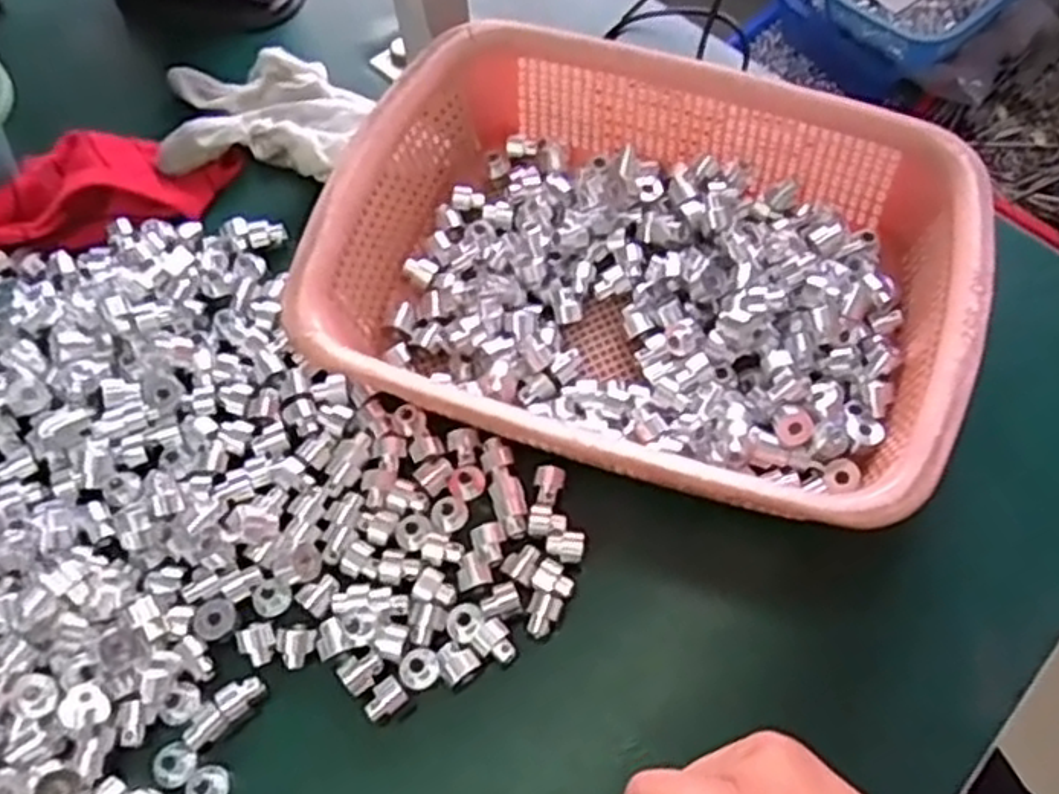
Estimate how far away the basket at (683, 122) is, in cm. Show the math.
Edges: (325, 185), (983, 362)
Actual size ≈ 33.1 cm
Apparent size = √((983 − 325)² + (362 − 185)²) = 681 px
Focal length ≈ 940 px
Depth = focal length × actual size / apparent size = 940 × 33.1 / 681 = 45.7 cm
